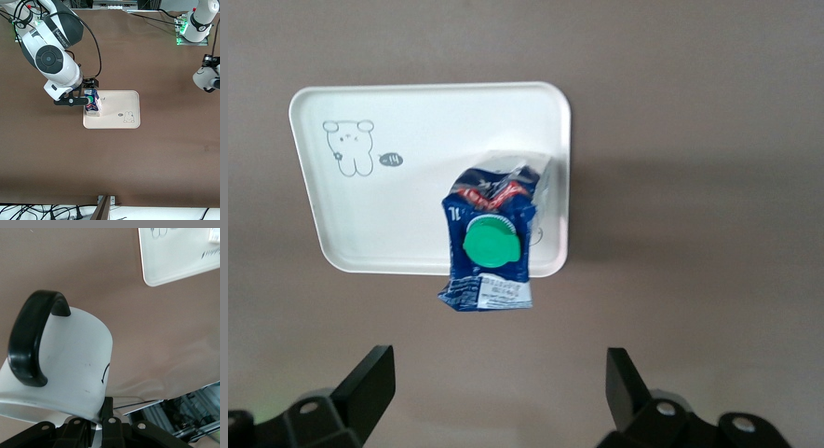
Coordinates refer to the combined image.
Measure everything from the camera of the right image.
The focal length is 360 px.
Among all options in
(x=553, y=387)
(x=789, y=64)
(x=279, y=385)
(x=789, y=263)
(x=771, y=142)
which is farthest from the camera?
(x=279, y=385)

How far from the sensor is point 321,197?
17.27 inches

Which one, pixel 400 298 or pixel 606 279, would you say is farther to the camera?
pixel 400 298

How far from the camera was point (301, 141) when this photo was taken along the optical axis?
1.346 ft

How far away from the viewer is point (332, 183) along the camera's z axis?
431mm

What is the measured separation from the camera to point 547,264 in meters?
0.435

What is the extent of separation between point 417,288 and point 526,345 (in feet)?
0.542

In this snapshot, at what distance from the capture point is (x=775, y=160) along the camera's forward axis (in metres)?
0.378

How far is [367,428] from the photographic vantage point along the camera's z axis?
0.124 m

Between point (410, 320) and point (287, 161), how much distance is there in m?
0.251

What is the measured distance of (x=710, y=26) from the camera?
1.115 ft

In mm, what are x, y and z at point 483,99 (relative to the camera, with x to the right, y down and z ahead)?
(-47, -133, 380)

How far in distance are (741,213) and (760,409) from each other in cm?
29.8

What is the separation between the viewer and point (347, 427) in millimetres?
113

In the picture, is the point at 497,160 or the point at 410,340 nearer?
the point at 497,160

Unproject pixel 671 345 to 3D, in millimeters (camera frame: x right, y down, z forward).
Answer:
(188, 157, 471)

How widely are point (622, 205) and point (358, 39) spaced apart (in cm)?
33.4
